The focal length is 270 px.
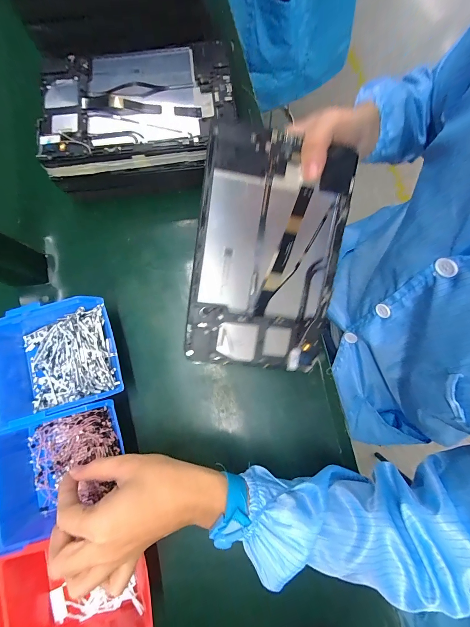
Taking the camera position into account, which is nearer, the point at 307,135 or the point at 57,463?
the point at 307,135

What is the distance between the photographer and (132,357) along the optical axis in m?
0.370

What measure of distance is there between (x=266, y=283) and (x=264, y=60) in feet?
2.609

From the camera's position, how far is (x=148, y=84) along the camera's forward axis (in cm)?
33.9

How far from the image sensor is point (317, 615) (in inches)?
12.56

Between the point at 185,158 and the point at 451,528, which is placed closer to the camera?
the point at 451,528

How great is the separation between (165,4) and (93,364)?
492 mm

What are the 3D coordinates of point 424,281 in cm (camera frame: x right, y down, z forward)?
(19.6, -3.3, 28.1)

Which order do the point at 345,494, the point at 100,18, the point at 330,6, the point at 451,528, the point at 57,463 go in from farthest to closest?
1. the point at 330,6
2. the point at 100,18
3. the point at 57,463
4. the point at 345,494
5. the point at 451,528

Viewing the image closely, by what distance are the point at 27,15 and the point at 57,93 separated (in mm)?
126

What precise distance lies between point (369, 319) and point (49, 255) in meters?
0.464

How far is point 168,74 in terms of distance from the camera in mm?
345

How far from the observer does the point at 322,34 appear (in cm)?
72.9

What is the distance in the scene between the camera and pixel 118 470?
10.16 inches

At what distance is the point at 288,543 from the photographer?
9.05 inches

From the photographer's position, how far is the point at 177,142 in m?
0.328

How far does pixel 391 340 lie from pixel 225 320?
0.228 metres

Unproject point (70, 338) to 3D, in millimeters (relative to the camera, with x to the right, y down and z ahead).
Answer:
(-207, 31, 341)

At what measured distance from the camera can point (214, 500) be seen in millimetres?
247

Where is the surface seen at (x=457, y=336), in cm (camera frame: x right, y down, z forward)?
(20.0, 2.1, 24.4)

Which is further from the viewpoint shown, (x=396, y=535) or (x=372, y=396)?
(x=372, y=396)

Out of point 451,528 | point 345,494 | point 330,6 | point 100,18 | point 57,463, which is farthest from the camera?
point 330,6

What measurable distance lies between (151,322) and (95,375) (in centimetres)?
9.5
